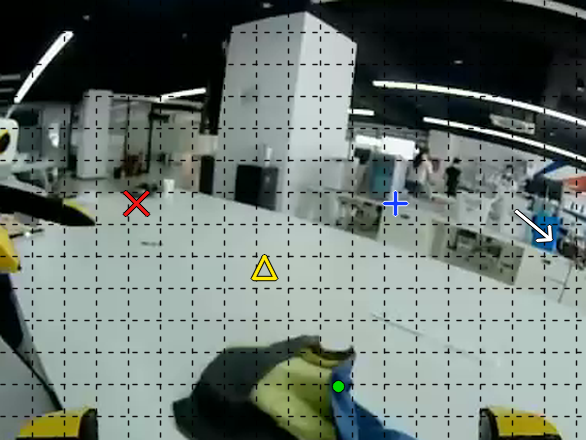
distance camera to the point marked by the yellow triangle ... 0.8 meters
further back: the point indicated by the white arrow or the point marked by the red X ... The point indicated by the white arrow
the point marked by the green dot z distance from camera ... 0.3 meters
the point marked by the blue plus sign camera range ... 2.6 meters
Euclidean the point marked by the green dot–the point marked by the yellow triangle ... 0.5 meters
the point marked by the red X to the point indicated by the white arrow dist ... 2.7 meters
